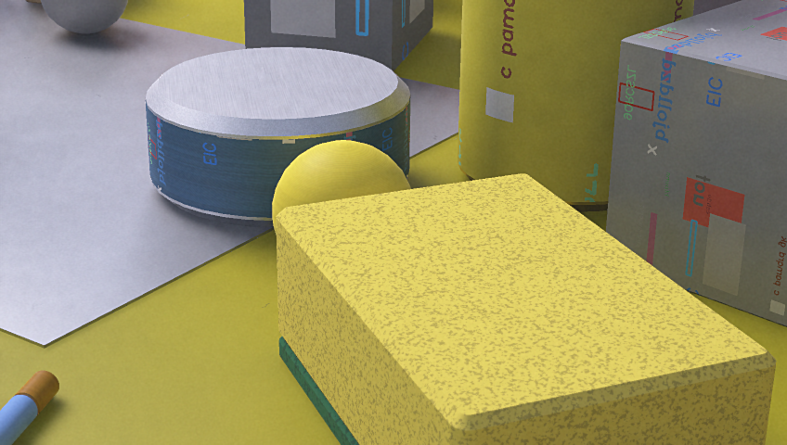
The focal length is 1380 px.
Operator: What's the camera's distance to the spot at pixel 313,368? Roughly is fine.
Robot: About 320 mm.
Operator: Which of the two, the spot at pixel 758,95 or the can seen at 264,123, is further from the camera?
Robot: The can seen at 264,123.
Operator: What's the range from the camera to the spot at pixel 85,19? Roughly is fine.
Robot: About 603 mm.
